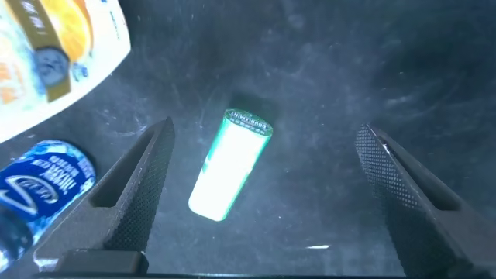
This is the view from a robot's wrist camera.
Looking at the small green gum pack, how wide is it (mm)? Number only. 30
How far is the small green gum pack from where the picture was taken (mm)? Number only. 158
